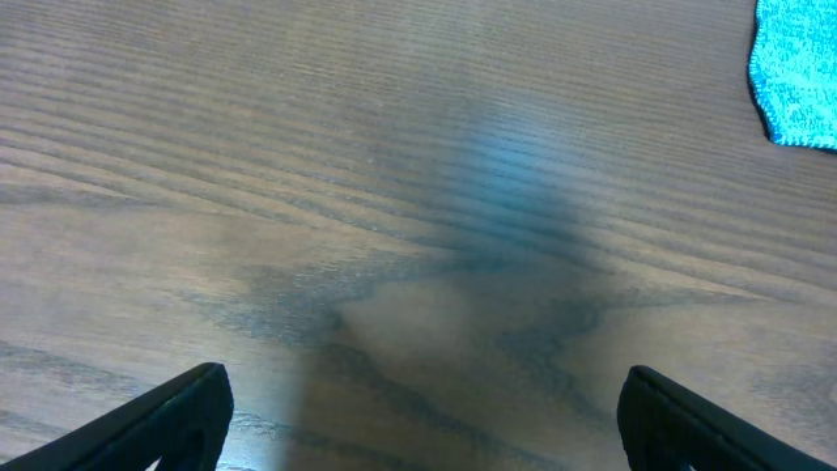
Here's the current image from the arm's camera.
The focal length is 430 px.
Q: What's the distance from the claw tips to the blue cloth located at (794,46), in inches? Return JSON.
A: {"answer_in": 11.0}
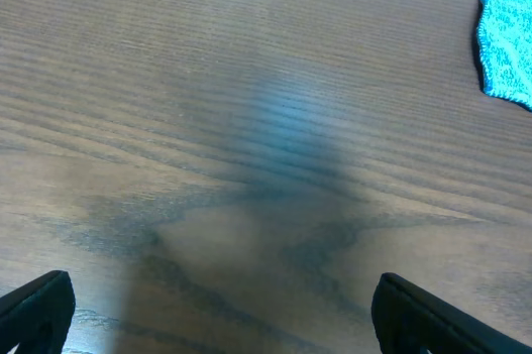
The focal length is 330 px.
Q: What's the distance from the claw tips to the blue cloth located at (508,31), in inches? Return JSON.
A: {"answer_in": 10.9}
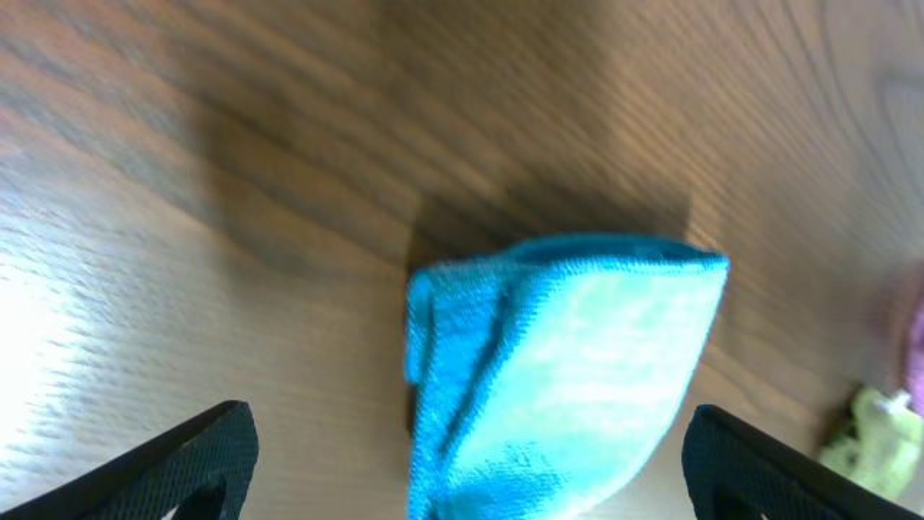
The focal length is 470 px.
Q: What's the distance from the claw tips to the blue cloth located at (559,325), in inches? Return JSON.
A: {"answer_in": 3.1}
